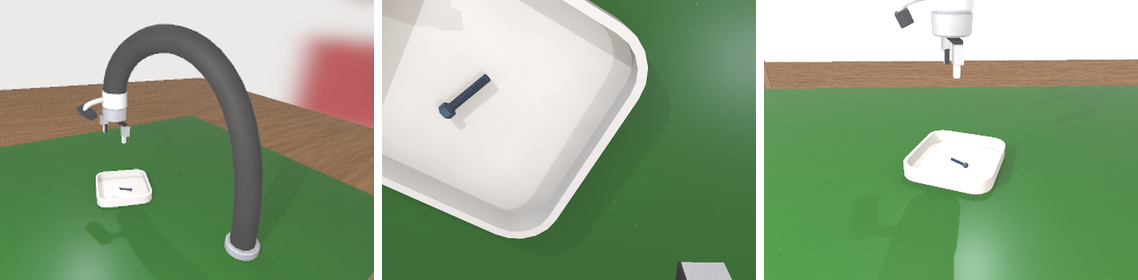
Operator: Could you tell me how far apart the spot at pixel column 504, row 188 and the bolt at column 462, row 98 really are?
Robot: 76mm
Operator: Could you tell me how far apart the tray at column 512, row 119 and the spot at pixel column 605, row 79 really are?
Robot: 70mm
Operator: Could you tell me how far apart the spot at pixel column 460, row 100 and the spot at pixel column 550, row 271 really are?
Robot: 165mm
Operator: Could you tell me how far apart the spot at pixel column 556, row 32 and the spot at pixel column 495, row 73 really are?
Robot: 48mm
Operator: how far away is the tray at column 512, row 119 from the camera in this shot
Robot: 268mm
